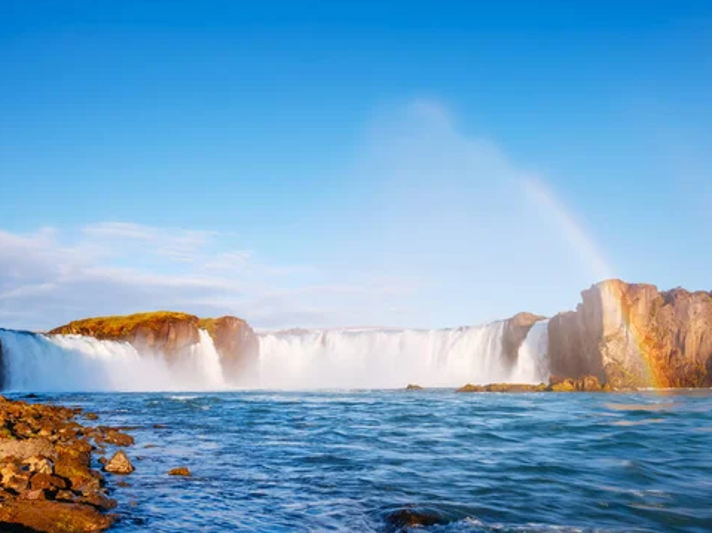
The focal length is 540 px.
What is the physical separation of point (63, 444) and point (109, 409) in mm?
23027

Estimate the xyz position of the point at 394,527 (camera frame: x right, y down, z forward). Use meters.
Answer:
(0.67, 4.52, 9.21)

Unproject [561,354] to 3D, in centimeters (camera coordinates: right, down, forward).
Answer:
(2964, 1273, 7606)

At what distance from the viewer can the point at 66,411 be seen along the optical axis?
28442mm

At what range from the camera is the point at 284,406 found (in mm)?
41287

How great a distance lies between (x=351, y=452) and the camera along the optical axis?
59.3 feet

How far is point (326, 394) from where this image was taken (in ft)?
194

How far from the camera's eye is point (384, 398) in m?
50.2

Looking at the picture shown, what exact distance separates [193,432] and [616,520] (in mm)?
18480

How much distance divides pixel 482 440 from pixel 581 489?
8.81 m

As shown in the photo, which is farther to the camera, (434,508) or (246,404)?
(246,404)

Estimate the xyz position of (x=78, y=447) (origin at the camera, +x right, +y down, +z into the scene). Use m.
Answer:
(-8.02, 5.27, 16.09)

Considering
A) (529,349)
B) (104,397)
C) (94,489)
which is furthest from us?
(529,349)

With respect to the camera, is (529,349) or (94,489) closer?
(94,489)

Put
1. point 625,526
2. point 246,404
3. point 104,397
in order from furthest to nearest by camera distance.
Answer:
point 104,397 > point 246,404 > point 625,526

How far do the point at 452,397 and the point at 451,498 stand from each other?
4202 centimetres

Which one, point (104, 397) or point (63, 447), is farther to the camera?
point (104, 397)

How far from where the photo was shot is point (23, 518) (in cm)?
834

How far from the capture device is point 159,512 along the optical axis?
10.1 metres

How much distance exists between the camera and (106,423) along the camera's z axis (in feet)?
87.2

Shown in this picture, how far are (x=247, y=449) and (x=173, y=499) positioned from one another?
7.87 metres

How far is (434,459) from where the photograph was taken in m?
16.5

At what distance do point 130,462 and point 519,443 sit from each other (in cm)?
1333
